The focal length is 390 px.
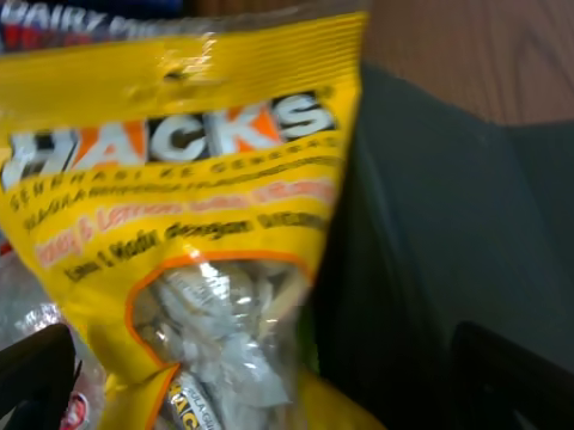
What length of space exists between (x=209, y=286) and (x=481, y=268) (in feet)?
0.361

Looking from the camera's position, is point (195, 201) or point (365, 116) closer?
point (195, 201)

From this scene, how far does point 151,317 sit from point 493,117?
0.255 meters

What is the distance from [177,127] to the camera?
10.4 cm

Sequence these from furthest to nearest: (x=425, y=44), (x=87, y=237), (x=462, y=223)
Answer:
1. (x=425, y=44)
2. (x=462, y=223)
3. (x=87, y=237)

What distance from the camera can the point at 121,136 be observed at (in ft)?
0.333

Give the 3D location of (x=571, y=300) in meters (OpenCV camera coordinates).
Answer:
(0.161, 0.049, 0.233)

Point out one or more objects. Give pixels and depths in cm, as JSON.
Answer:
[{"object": "yellow packet", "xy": [177, 157], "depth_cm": 9.9}]

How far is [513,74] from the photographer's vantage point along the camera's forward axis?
283mm

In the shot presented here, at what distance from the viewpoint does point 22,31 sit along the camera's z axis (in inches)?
5.84

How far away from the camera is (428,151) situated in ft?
0.507

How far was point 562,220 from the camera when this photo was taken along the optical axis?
25.5cm

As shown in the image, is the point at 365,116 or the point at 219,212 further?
the point at 365,116

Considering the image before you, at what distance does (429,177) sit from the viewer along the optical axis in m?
0.146

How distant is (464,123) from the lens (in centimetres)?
20.5

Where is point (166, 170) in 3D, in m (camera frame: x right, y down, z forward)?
(-0.031, -0.011, 0.097)

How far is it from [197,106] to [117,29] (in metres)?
0.087

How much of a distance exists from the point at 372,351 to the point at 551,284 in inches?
5.83
